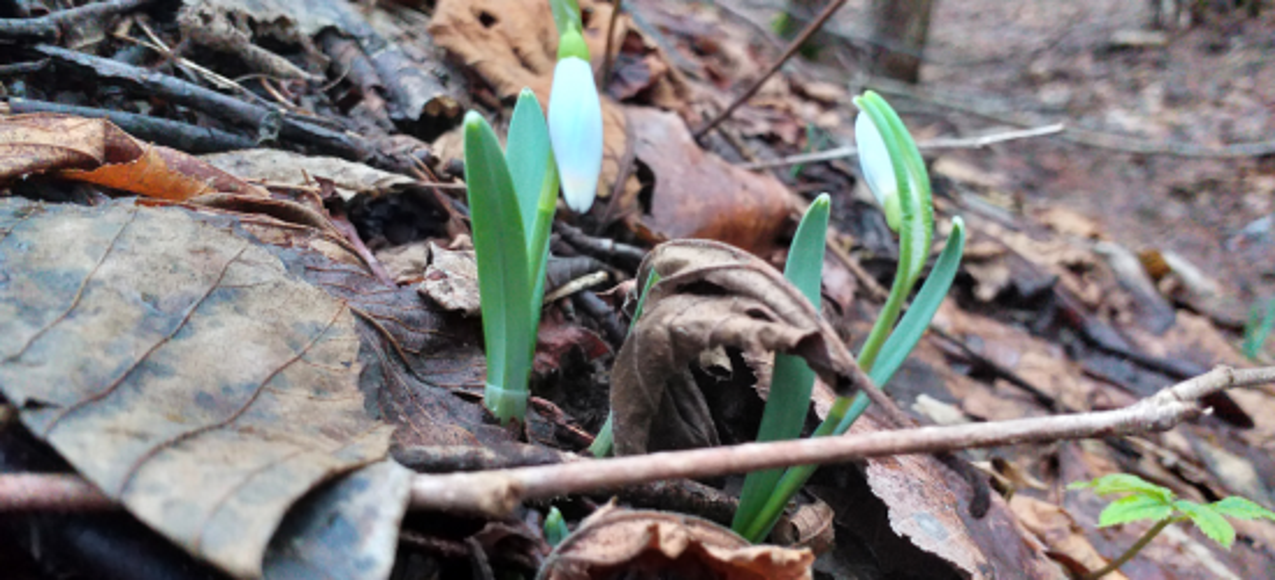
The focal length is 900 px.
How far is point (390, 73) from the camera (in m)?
0.395
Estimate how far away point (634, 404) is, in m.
0.200
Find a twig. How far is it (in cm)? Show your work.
Location: (205, 100)
Opposite edges: (35, 47), (369, 154)
Span in pixels = sqrt((369 - 35)^2 + (154 - 47)^2) = 351 px
True span ≈ 11.7 cm
Depth = focal length * true span / span in pixels = 900 * 11.7 / 351 = 30.0 cm
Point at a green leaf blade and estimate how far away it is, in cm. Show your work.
Location: (787, 365)
Opposite edges: (740, 532), (824, 193)
Span in pixels = sqrt((824 - 740)^2 + (532 - 193)^2) = 349 px
True span ≈ 7.5 cm
Depth = focal length * true span / span in pixels = 900 * 7.5 / 349 = 19.3 cm
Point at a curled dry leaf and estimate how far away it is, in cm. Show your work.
Location: (705, 323)
Opposite edges: (613, 390), (800, 295)
Span in pixels = sqrt((800 - 613)^2 + (390 - 295)^2) = 210 px
True span ≈ 4.5 cm
Depth = focal length * true span / span in pixels = 900 * 4.5 / 210 = 19.3 cm
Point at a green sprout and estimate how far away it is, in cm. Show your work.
Location: (882, 342)
Opposite edges: (756, 541), (919, 151)
Span in pixels = sqrt((919 - 756)^2 + (541 - 151)^2) = 423 px
True span ≈ 8.8 cm
Depth = focal length * true span / span in pixels = 900 * 8.8 / 423 = 18.7 cm
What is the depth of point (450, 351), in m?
0.248
